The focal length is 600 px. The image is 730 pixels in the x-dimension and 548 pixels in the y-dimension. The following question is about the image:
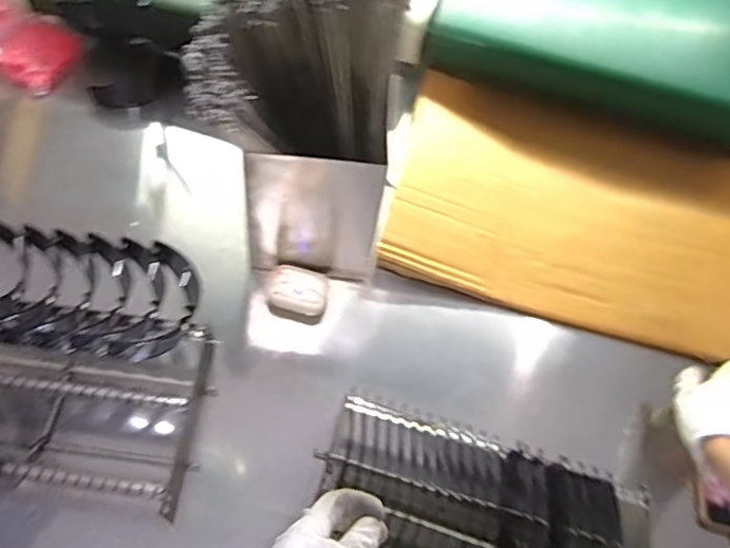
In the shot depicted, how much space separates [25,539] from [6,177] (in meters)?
0.64

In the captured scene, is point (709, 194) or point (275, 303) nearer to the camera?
point (275, 303)

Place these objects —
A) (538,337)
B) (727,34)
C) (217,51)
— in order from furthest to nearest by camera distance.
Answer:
(727,34)
(538,337)
(217,51)

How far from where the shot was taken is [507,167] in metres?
0.86

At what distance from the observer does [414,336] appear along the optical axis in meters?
0.76

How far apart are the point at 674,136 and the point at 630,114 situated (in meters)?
0.07

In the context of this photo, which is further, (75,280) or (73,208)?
(73,208)

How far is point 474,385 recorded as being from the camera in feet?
2.51

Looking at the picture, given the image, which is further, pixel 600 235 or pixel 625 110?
pixel 625 110

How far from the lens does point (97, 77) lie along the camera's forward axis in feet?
2.91

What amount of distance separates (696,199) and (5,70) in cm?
102.5

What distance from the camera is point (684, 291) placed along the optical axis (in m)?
0.82

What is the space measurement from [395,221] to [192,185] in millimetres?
352

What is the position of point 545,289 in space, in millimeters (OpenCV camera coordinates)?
(225, 21, 788)

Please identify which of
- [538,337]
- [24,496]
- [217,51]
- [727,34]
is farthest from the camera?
[727,34]

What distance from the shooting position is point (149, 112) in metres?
0.93

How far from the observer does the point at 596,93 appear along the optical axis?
37.85 inches

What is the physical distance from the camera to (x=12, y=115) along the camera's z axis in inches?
39.45

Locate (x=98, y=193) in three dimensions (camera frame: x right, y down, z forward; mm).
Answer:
(-384, -116, 824)

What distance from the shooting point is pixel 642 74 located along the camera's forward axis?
954 millimetres

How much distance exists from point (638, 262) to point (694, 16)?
0.37 m

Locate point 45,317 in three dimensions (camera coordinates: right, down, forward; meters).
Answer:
(-0.342, 0.046, 0.602)

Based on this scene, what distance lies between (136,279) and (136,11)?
1.345ft
